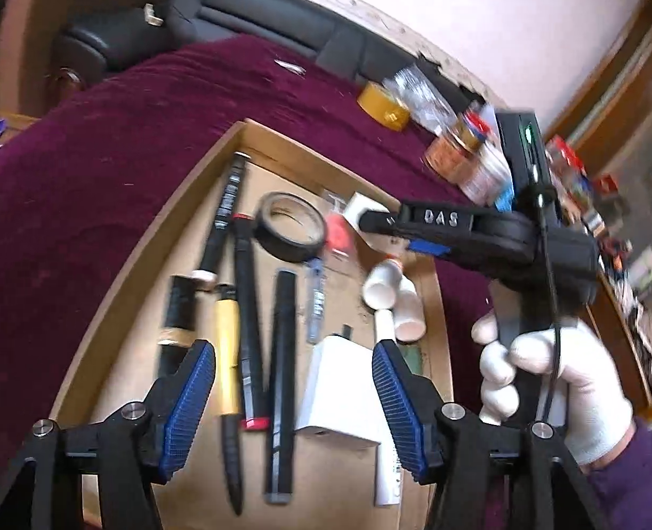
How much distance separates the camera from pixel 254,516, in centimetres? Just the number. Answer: 12
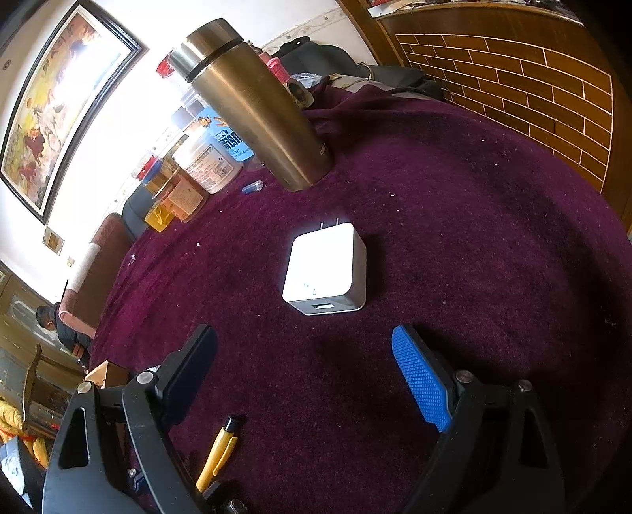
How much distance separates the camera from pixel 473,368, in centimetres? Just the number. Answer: 8
